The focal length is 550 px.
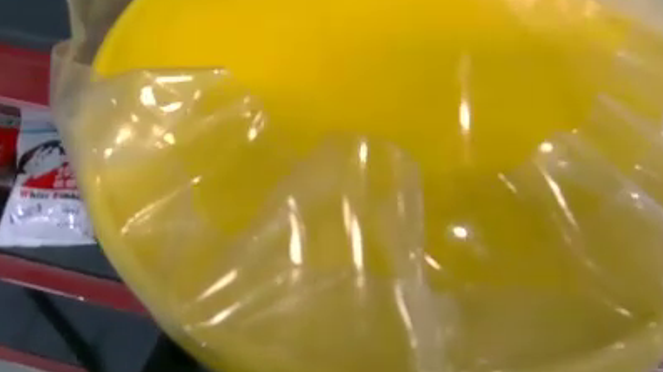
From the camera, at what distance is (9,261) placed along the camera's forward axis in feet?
2.376

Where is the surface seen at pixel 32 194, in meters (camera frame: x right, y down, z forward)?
(-0.402, 0.012, 0.729)

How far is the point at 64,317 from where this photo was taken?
1086 mm

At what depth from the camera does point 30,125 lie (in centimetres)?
76.4

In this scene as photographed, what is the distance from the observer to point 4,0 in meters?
0.365

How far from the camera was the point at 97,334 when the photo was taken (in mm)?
1074

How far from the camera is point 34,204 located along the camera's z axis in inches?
28.56

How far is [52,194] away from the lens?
729 mm

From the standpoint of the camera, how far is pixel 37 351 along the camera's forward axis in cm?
106.3

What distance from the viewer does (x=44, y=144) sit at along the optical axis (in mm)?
752
